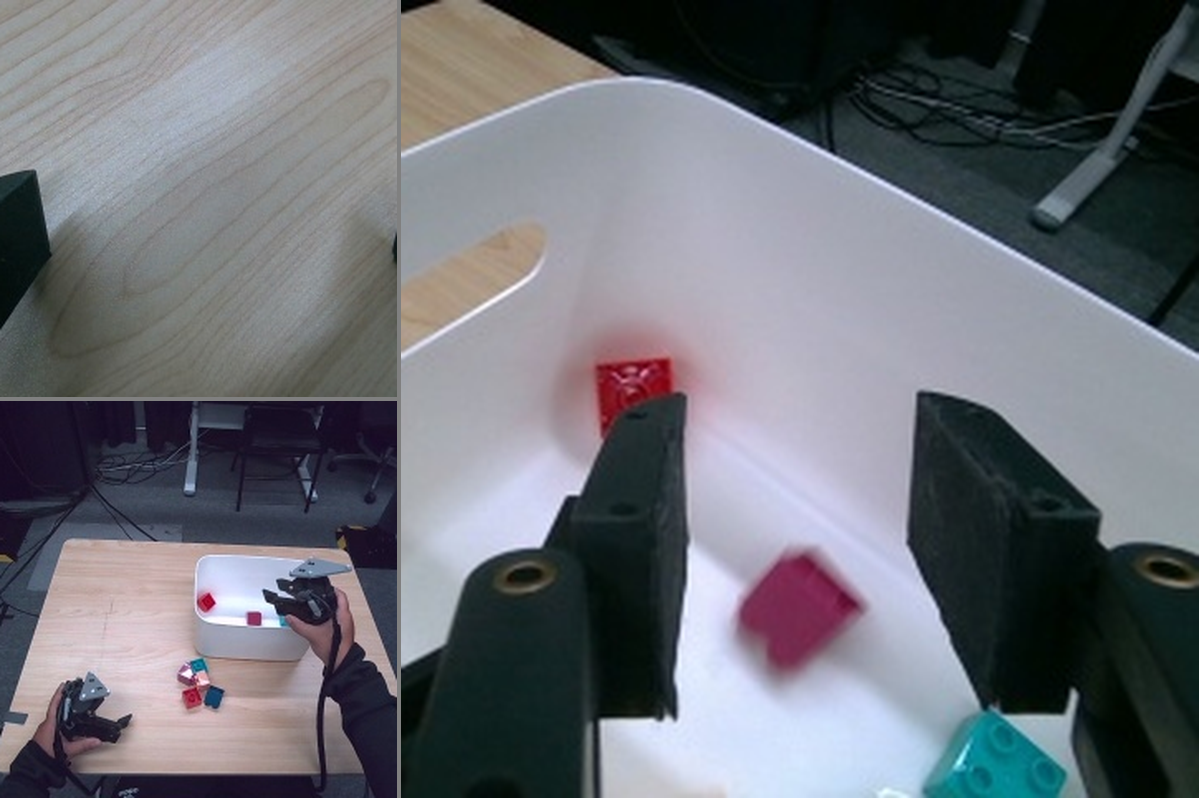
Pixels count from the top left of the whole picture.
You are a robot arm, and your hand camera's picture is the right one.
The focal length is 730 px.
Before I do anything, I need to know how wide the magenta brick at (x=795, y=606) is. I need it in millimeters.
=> Approx. 35 millimeters.
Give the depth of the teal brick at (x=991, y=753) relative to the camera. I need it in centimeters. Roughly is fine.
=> Approx. 23 centimeters.
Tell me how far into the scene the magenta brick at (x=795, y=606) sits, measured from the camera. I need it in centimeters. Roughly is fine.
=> Approx. 26 centimeters.
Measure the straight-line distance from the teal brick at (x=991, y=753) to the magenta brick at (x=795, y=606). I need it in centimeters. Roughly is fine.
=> Approx. 8 centimeters.
